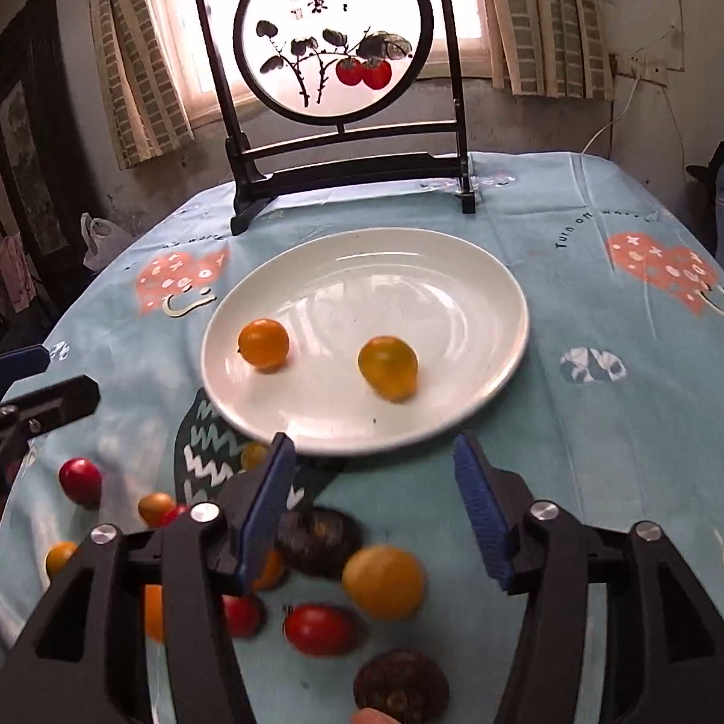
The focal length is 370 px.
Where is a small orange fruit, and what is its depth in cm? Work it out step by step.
Pixel: (262, 340)
Opposite edges: (246, 324), (284, 362)
Size in pixels = sqrt((284 - 246)^2 + (362 - 324)^2) = 54 px
Real size: about 4.2 cm
Depth = focal length * real size / size in pixels = 370 * 4.2 / 54 = 28.8 cm
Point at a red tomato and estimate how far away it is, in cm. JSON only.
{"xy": [319, 631], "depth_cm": 13.2}
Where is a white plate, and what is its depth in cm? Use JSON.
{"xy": [430, 289], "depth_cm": 32.7}
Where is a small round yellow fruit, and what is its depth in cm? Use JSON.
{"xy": [383, 579], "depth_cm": 14.3}
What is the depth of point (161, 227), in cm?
60.7
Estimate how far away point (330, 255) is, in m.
0.371
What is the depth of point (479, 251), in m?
0.317
